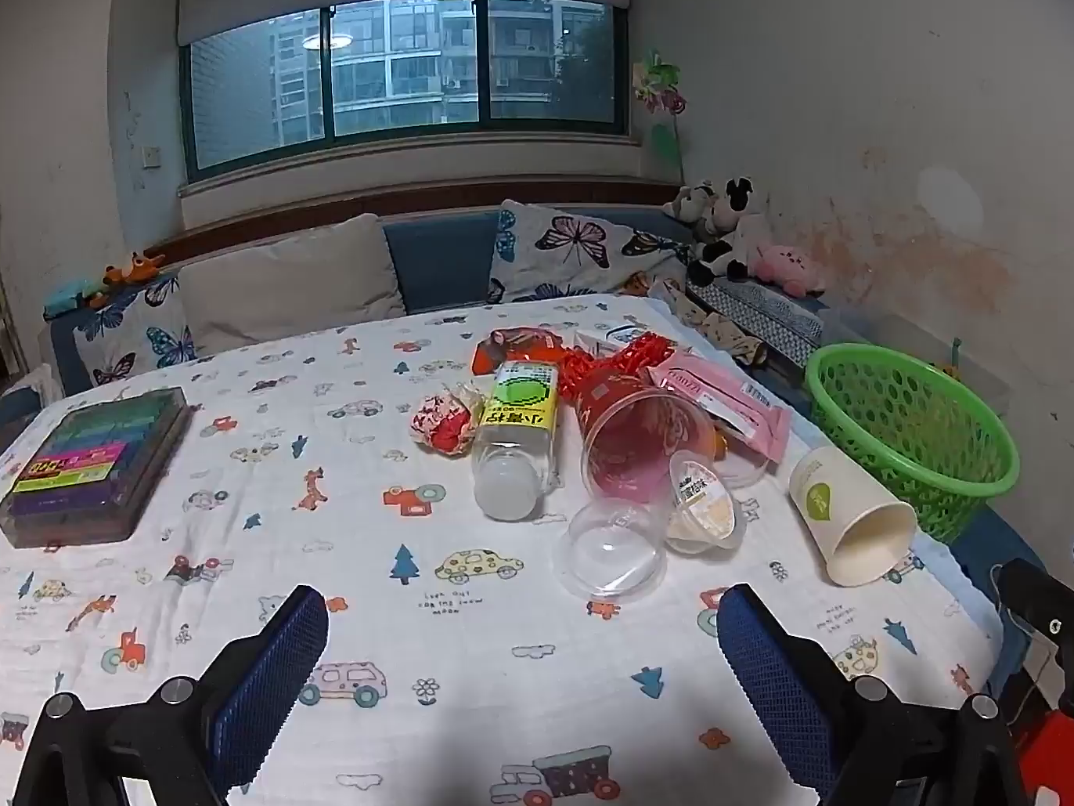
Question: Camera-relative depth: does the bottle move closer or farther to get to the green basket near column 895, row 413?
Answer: farther

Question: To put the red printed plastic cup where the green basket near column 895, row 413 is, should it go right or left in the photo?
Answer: right

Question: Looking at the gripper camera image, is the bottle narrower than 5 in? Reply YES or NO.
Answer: YES

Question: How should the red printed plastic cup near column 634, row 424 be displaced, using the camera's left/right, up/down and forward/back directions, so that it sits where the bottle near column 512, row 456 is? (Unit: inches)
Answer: 3.8 in left, 1.0 in down and 2.7 in back

